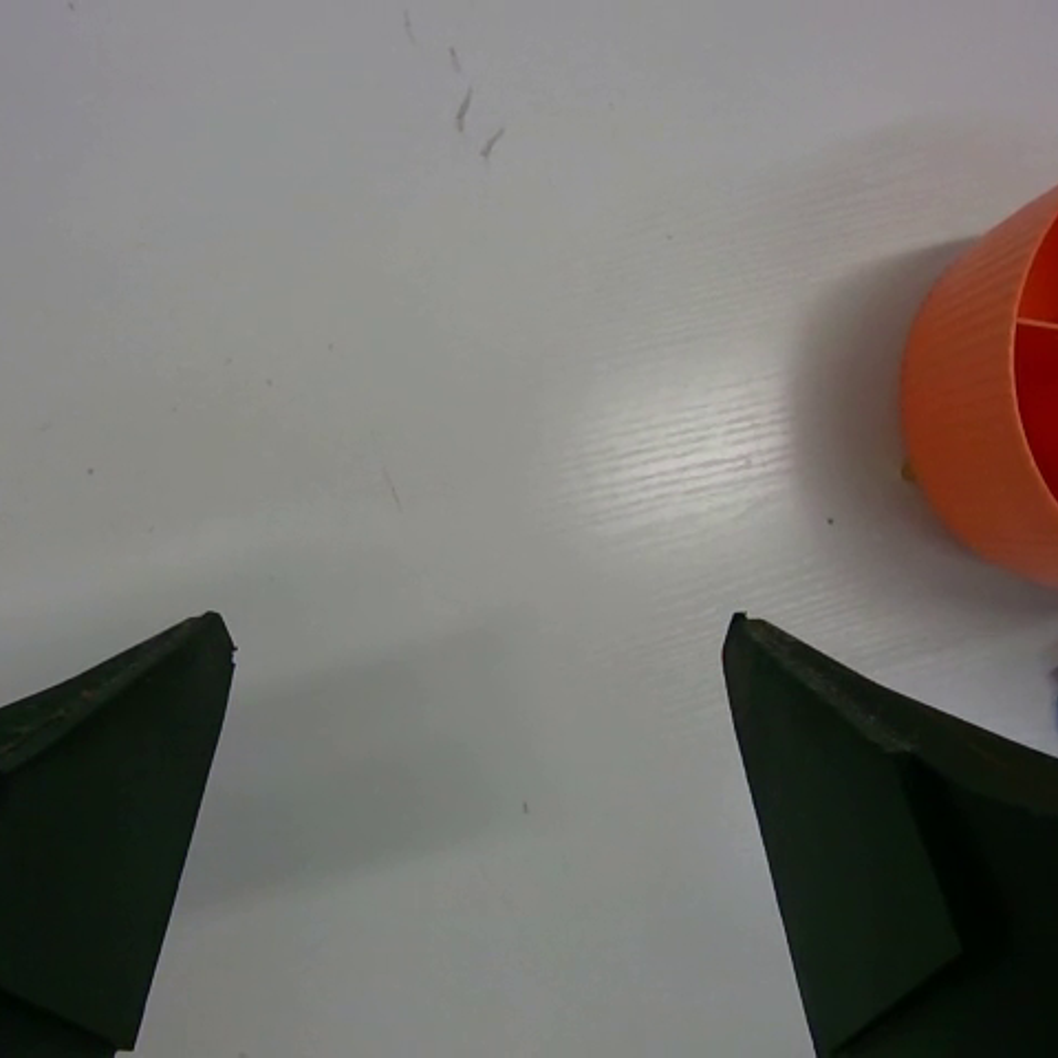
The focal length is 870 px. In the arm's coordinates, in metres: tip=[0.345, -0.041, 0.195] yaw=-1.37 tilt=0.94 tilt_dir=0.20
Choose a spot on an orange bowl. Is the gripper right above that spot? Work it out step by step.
Orange bowl: at (1045, 501)
Going straight down, the gripper lands at: (489, 609)
Gap right in the picture ≈ 0.166 m
Gap up in the picture ≈ 0.034 m
Picture right, in the arm's axes = (cos(yaw), sin(yaw)) = (cos(-1.37), sin(-1.37)) = (0.199, -0.980)
Picture up, in the arm's axes = (-sin(yaw), cos(yaw)) = (0.980, 0.199)
Move = gap right × picture right + gap up × picture up = 0.166 × (0.199, -0.980) + 0.034 × (0.980, 0.199) = (0.066, -0.156) m
New position = tip + move = (0.345, -0.041) + (0.066, -0.156) = (0.411, -0.197) m
Distance to move = √(0.066² + (-0.156)²) = 0.169 m
Lined up (within 0.02 m)? 0.169 ≥ 0.02, so no
